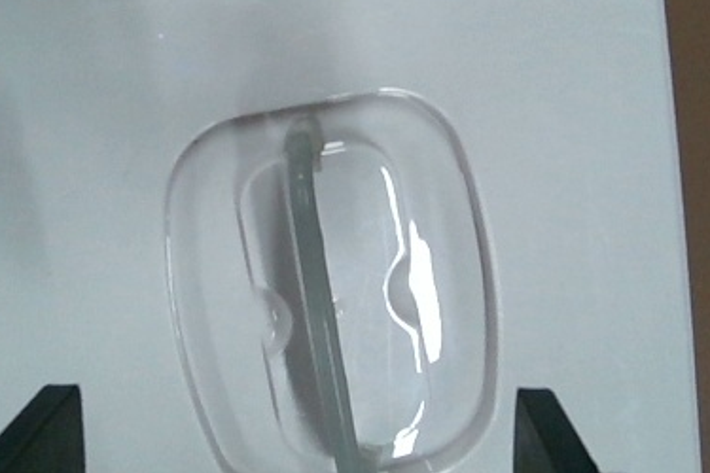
fingertip offset to the lid @ (273, 140): 1.1 cm left, 6.0 cm up, 5.8 cm forward
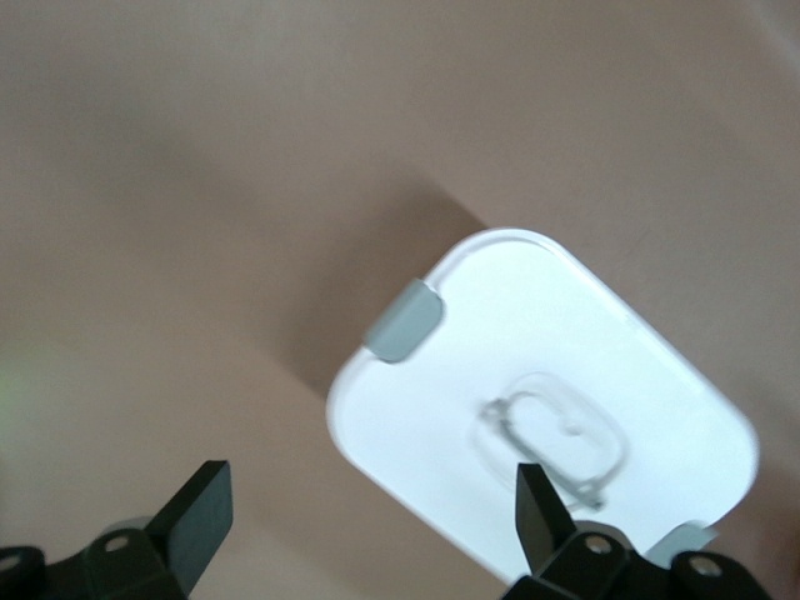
fingertip offset to the lid @ (506, 359): 8.9 cm right, 0.2 cm up, 21.0 cm forward
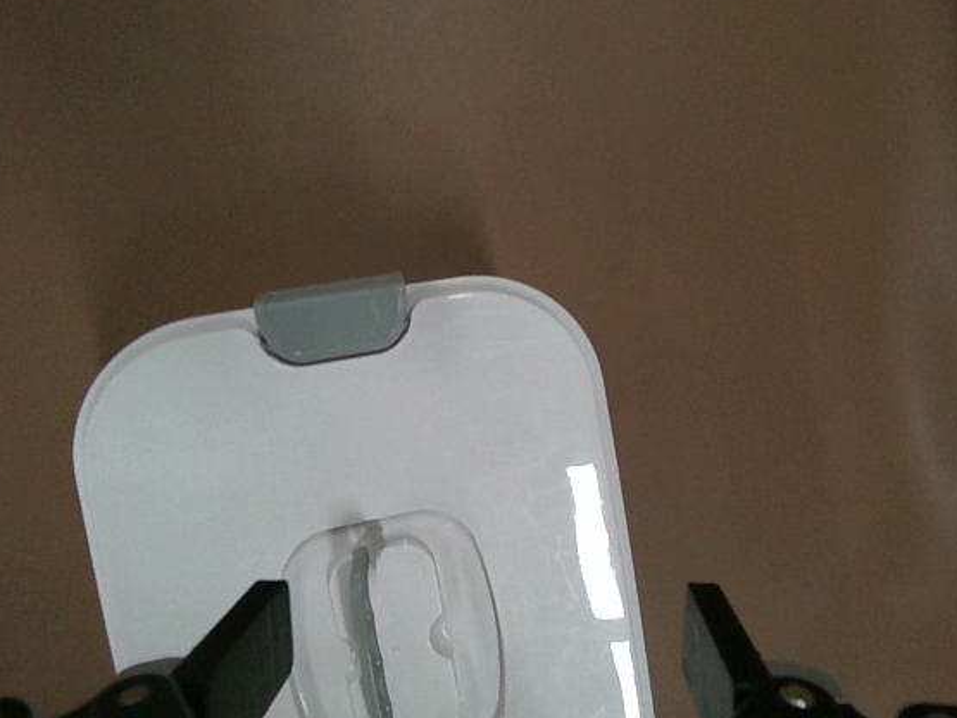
fingertip offset to the grey clip @ (323, 323): 7.9 cm left, 7.0 cm up, 12.9 cm forward
